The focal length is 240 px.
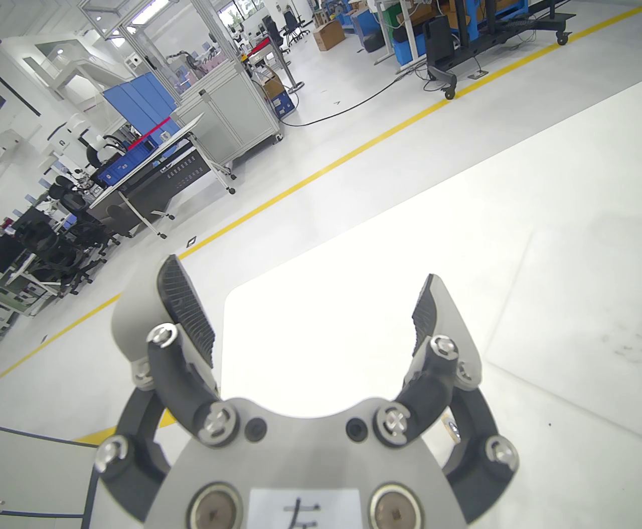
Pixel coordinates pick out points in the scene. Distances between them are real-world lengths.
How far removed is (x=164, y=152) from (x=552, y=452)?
281.2 cm

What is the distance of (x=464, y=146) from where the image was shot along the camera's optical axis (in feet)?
4.544

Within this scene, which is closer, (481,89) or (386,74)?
(481,89)

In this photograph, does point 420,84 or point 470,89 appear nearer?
point 470,89

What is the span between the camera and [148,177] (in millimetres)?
2389

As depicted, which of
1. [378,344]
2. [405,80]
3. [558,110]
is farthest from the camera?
[405,80]

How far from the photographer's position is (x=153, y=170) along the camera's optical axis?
92.72 inches

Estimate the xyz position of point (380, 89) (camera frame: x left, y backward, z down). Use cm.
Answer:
(-69.3, -234.7, -175.0)

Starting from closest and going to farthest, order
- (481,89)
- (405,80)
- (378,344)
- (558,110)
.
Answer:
1. (378,344)
2. (558,110)
3. (481,89)
4. (405,80)

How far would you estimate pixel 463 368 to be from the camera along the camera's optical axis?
80 mm

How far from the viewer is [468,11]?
1.752 meters

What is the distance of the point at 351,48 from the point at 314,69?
670 mm

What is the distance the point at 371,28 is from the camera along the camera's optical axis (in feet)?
10.375

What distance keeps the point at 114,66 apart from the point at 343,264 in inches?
328.66

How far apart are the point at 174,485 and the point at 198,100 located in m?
3.119

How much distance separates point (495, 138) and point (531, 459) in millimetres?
1651

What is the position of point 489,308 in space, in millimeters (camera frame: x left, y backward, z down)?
(-213, -281, 53)

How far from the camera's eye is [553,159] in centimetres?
34.1

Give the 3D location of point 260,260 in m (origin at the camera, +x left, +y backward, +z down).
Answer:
(0.358, -1.678, -0.026)

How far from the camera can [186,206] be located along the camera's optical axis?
2955 millimetres

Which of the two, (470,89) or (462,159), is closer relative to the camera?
(462,159)

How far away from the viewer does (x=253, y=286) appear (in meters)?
0.489

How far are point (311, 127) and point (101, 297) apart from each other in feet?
10.153
